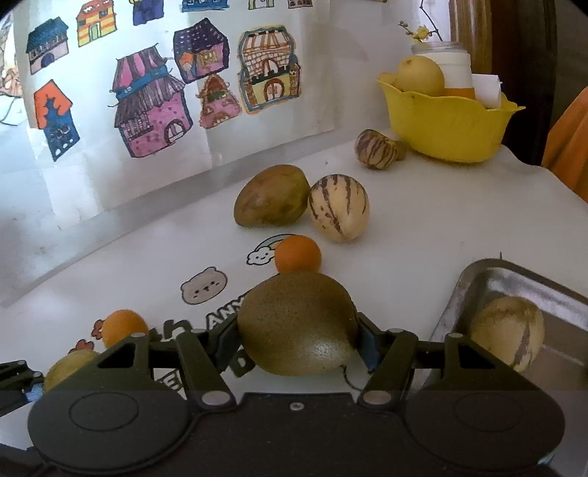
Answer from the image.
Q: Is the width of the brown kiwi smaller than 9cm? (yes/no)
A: yes
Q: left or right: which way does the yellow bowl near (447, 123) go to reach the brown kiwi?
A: left
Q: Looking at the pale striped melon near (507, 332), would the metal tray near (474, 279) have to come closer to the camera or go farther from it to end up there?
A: closer
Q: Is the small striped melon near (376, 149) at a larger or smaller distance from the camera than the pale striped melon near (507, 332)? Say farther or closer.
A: farther
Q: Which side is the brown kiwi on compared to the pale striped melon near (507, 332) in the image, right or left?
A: left
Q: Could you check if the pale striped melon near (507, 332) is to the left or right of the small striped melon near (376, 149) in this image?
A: right
